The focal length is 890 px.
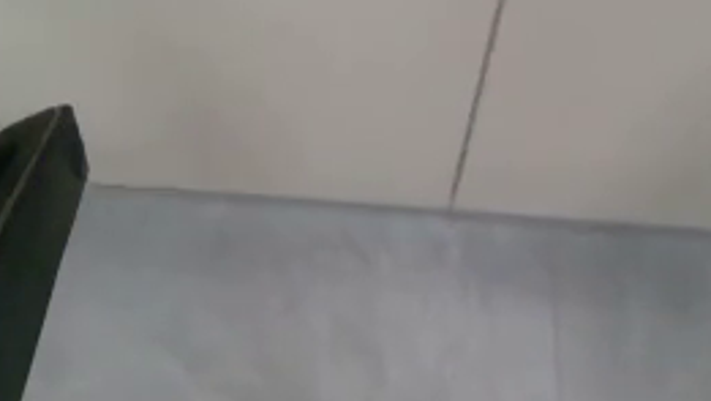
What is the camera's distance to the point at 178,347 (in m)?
0.871

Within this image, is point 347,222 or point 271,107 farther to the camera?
point 347,222

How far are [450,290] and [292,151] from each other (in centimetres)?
25.7

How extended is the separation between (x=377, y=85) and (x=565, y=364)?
38.2 centimetres

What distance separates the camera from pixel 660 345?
34.99 inches

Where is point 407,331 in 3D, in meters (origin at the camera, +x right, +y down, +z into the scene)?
(0.050, 0.130, 0.888)

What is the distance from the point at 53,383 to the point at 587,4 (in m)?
0.604

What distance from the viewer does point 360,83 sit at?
2.146ft

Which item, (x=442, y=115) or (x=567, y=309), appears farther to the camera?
(x=567, y=309)

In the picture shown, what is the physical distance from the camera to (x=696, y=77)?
623mm

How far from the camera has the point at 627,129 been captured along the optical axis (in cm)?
68.8

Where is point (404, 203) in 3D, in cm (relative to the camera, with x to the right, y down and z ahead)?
(4.4, 0.2, 81.6)

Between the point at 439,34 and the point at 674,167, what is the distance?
260mm

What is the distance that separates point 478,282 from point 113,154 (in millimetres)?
387

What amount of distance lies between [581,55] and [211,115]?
289 mm

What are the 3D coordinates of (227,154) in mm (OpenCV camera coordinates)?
(-111, -40, 758)

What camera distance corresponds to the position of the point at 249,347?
2.867ft

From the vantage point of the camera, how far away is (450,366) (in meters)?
0.873

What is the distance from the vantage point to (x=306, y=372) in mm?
867

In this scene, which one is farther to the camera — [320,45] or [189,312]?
[189,312]

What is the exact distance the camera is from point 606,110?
0.667 m
